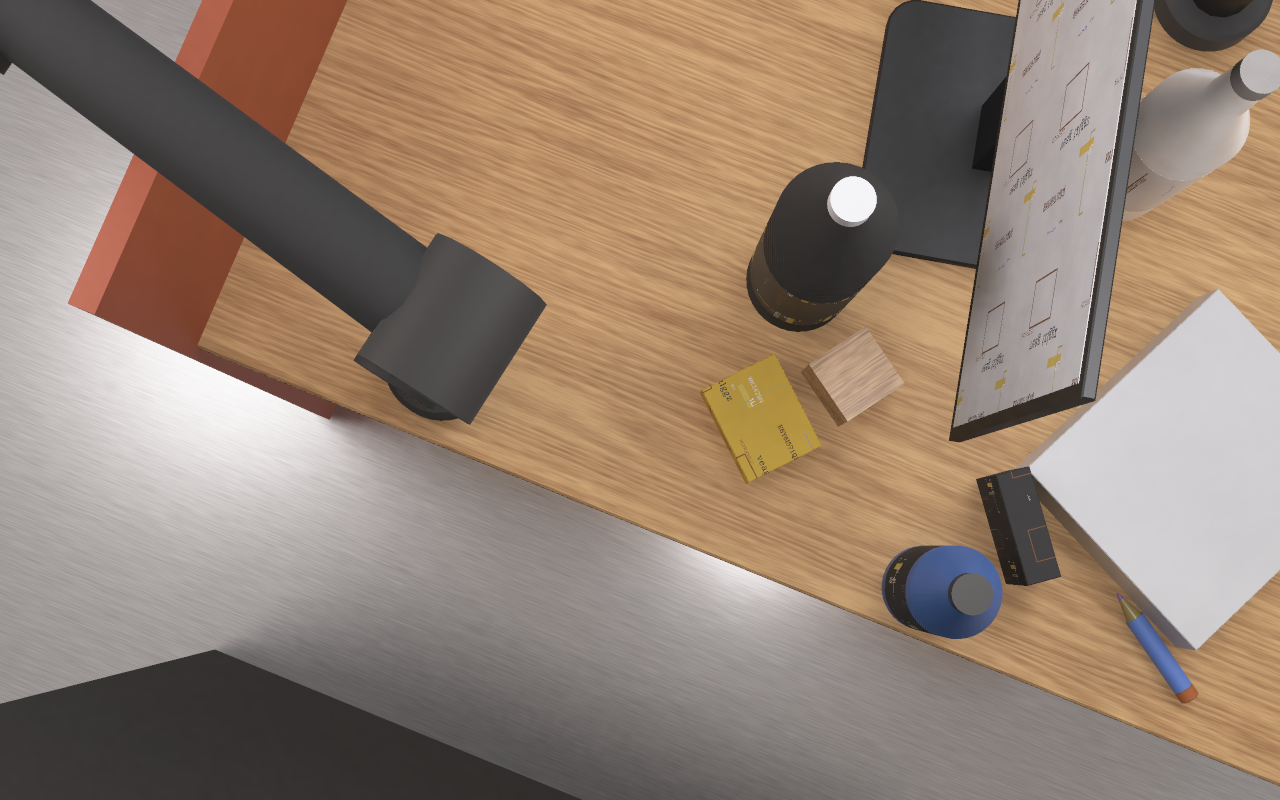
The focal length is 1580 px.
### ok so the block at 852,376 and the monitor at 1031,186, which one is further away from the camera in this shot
block

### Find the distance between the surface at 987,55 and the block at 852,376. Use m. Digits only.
0.31

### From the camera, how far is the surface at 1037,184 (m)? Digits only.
1.03

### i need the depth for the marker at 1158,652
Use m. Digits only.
1.29

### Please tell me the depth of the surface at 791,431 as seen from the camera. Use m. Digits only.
1.29

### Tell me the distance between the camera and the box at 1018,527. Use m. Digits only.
1.25

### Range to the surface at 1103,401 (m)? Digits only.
1.28

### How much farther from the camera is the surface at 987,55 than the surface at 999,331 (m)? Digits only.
0.27

